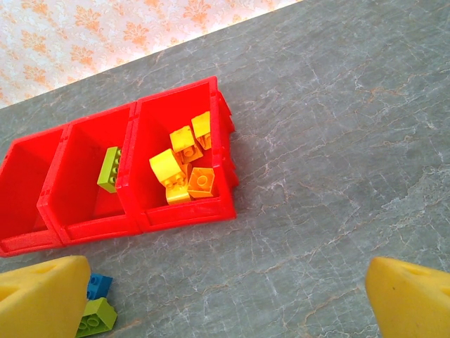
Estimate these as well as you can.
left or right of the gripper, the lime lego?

left

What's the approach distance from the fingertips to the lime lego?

roughly 0.290 m

